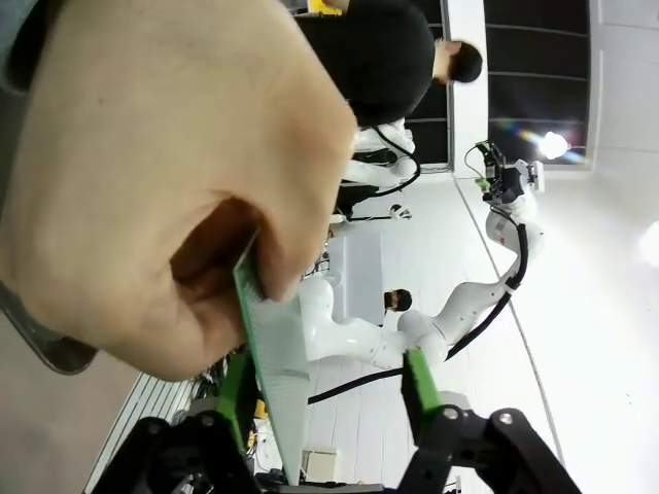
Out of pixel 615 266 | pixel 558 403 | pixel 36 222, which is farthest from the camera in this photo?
pixel 615 266

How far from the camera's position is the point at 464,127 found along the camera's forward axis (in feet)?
19.076

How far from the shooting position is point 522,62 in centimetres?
505.8

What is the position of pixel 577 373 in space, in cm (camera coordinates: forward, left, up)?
(273.2, -224.0, -112.4)

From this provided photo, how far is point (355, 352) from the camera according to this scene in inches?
37.52

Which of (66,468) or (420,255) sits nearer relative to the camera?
(66,468)

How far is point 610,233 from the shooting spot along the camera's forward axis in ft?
13.603

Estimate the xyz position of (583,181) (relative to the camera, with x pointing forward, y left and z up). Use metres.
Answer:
(5.355, -4.390, 1.190)

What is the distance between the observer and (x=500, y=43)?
195.72 inches

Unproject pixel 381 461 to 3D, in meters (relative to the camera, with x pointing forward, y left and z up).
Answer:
(2.446, -0.374, -1.581)

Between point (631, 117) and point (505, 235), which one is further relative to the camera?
point (631, 117)

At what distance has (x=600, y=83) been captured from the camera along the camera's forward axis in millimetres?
4673

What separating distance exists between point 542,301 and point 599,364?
1017 mm

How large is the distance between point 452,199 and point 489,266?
5.602 feet

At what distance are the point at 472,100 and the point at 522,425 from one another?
6.449m

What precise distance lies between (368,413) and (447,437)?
3001 millimetres

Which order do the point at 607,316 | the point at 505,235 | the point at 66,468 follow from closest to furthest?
1. the point at 66,468
2. the point at 505,235
3. the point at 607,316

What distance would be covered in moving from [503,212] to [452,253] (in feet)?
12.466

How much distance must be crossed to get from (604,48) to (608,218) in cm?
292.6

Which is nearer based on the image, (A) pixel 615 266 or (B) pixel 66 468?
(B) pixel 66 468

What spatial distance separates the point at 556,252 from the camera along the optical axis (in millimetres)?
4092

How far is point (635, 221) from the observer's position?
417.8cm

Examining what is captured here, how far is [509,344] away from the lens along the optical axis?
320.3cm
